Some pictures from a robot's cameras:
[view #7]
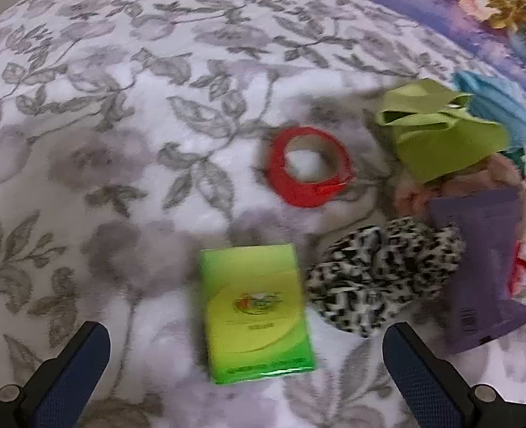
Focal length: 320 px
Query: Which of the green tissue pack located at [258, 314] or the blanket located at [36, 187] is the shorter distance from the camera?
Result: The green tissue pack
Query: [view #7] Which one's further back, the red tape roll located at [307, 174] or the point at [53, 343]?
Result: The red tape roll located at [307, 174]
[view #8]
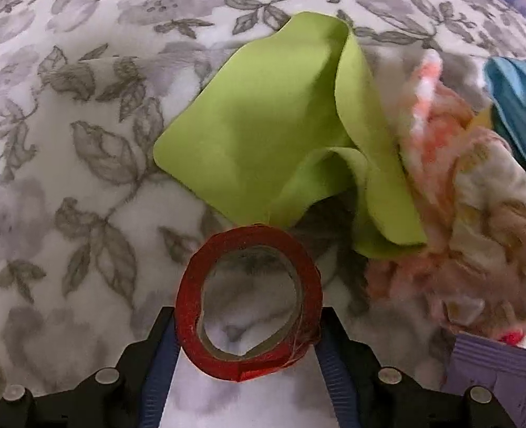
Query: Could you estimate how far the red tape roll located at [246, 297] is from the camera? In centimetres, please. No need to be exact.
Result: 15 cm
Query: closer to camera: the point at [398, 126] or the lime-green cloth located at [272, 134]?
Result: The point at [398, 126]
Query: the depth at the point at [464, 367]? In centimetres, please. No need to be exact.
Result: 9 cm
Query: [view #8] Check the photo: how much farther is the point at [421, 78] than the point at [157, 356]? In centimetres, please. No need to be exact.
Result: 4 cm
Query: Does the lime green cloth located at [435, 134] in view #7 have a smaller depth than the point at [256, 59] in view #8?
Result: Nope
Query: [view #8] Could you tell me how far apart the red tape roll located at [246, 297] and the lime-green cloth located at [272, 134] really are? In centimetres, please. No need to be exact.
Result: 8 cm
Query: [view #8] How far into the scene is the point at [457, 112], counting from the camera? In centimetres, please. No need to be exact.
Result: 16 cm
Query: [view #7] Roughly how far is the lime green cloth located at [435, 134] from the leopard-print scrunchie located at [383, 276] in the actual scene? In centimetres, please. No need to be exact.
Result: 11 cm
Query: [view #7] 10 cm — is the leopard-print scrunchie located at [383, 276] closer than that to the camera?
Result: Nope
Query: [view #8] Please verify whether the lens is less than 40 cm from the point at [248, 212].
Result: Yep
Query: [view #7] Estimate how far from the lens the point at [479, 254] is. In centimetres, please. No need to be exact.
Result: 16 cm
